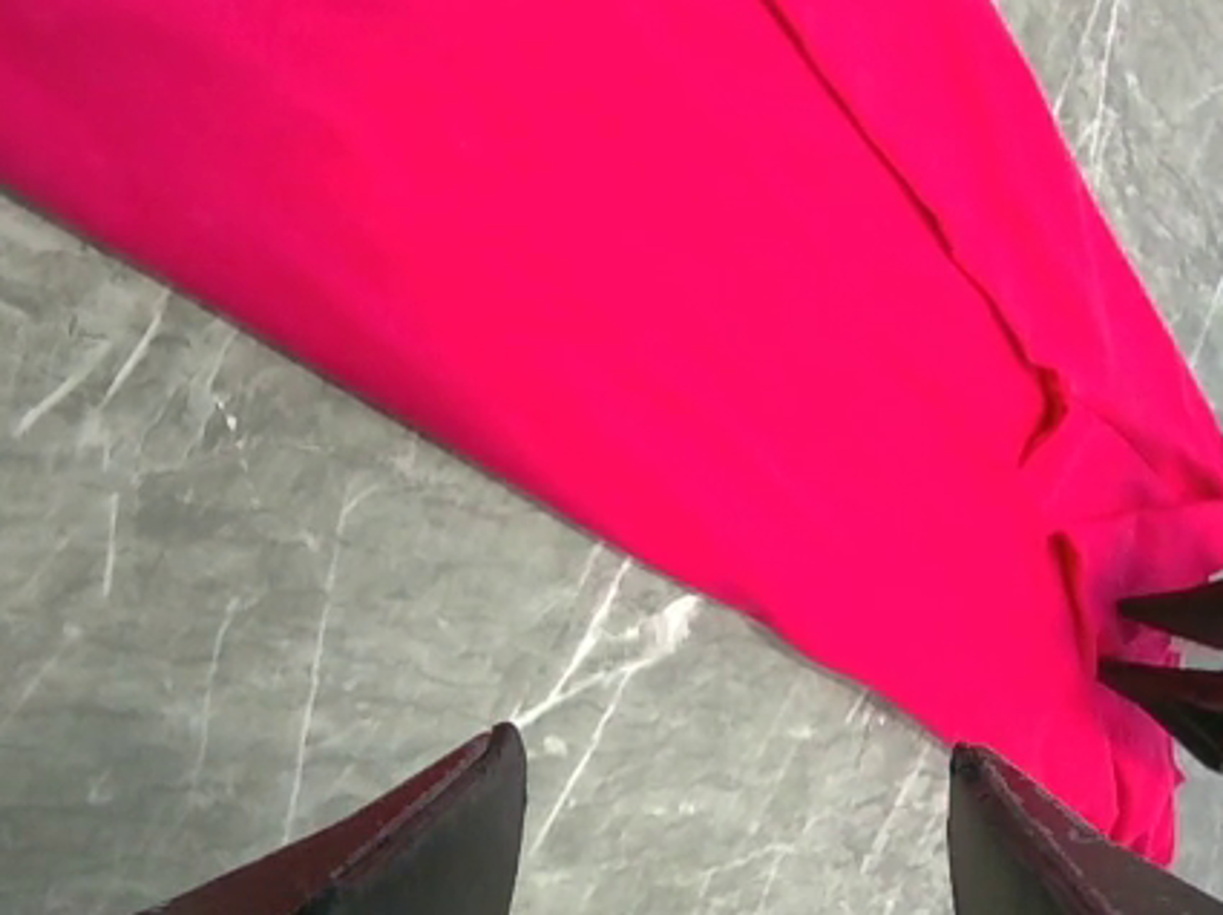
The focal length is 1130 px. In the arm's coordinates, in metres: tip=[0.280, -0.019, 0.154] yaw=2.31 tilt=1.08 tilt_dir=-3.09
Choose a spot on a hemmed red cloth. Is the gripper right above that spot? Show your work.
Hemmed red cloth: at (709, 231)
Spot straight below the gripper: (242, 648)
Offset right in the picture ≈ 0.137 m
Offset up in the picture ≈ 0.109 m
Picture right, in the arm's axes = (cos(yaw), sin(yaw)) = (cos(2.31), sin(2.31)) = (-0.674, 0.739)
Picture up, in the arm's axes = (-sin(yaw), cos(yaw)) = (-0.739, -0.674)
Move = offset right · picture right + offset up · picture up = 0.137 · (-0.674, 0.739) + 0.109 · (-0.739, -0.674) = (-0.173, 0.028) m
Goal = tip + move = (0.280, -0.019) + (-0.173, 0.028) = (0.107, 0.009) m
Distance to move = √((-0.173)² + 0.028²) = 0.175 m
Lined up (within 0.02 m)? 0.175 ≥ 0.02, so no
